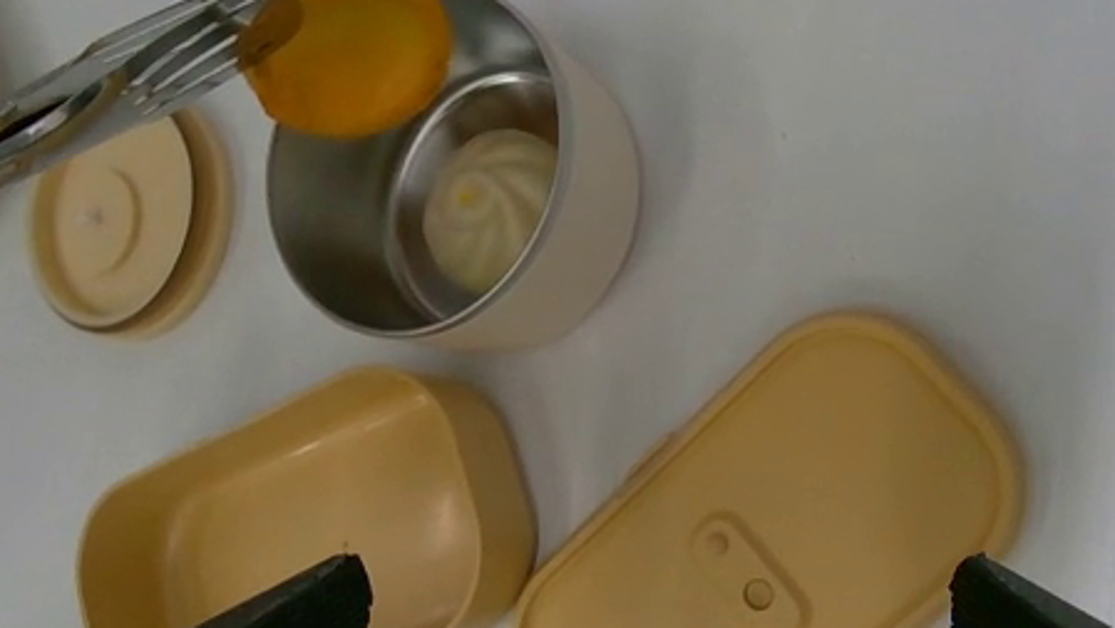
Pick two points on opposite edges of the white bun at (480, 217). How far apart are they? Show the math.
Actual span ≈ 5.6 cm
Edges: (450, 278), (523, 132)
Span in pixels = √((523 - 450)² + (278 - 132)²) = 163 px
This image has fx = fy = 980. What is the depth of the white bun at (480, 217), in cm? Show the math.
Depth = focal length · actual span / span in pixels = 980 · 5.6 / 163 = 33.7 cm
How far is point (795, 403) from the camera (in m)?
0.315
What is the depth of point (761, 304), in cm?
32.8
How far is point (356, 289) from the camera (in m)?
0.342
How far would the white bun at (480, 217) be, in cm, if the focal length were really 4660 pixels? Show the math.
Depth = focal length · actual span / span in pixels = 4660 · 5.6 / 163 = 160.1 cm
